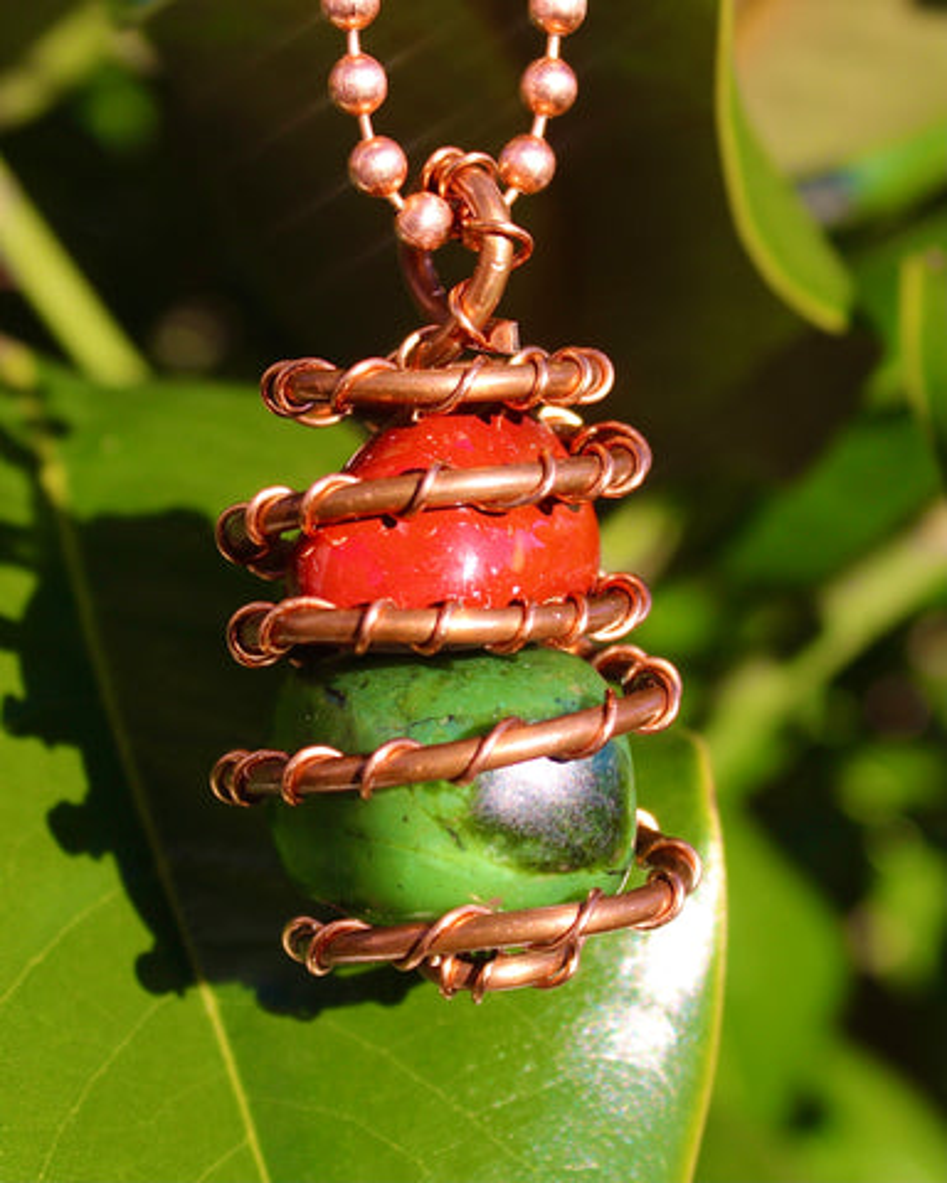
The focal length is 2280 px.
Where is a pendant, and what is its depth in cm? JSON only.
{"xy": [457, 644], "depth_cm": 10.0}
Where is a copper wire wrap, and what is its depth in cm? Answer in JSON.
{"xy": [432, 629], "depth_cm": 9.9}
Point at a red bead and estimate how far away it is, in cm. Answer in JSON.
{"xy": [455, 533], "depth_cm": 10.2}
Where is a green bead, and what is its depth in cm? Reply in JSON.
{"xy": [445, 817], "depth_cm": 10.0}
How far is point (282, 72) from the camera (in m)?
0.15
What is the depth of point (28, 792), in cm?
11.6
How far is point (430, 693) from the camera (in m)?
0.10
